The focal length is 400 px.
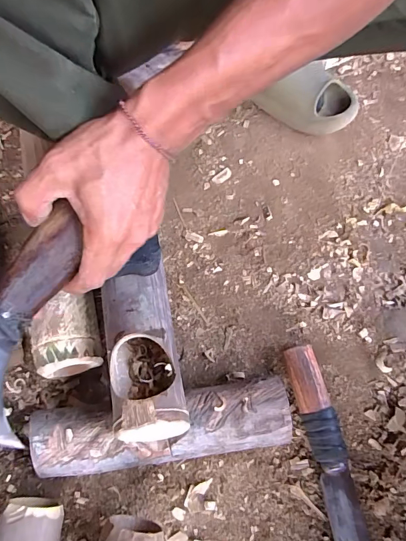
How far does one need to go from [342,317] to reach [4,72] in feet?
1.373

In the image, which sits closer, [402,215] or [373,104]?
[402,215]

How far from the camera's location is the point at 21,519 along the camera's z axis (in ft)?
1.152

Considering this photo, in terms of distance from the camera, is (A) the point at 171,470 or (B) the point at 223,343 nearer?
(A) the point at 171,470

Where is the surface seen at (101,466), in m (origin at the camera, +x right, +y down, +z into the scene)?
(-0.106, 0.206, 0.392)

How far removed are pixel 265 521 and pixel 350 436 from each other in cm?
13.6

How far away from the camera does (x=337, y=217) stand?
1.812ft

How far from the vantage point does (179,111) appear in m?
0.272

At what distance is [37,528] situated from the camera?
350 millimetres

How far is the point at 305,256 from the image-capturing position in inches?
20.93

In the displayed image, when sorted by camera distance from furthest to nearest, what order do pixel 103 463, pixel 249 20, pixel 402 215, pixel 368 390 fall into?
pixel 402 215 > pixel 368 390 > pixel 103 463 > pixel 249 20

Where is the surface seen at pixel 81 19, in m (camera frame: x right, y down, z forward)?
(-0.071, -0.144, 0.250)

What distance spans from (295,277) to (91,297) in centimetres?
25.9

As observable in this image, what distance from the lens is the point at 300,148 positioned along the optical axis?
0.604m

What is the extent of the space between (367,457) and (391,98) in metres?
0.533

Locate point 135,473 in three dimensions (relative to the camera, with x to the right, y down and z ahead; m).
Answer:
(-0.076, 0.231, 0.422)

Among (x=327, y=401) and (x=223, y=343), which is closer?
(x=327, y=401)

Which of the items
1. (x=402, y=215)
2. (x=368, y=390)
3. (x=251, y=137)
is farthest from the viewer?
(x=251, y=137)

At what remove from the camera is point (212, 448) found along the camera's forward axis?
0.396 m

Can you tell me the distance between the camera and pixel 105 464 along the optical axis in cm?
39.2

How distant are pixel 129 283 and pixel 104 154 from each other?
0.171 m

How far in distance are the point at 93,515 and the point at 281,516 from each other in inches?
8.17

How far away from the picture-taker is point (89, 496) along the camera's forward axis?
0.413 meters
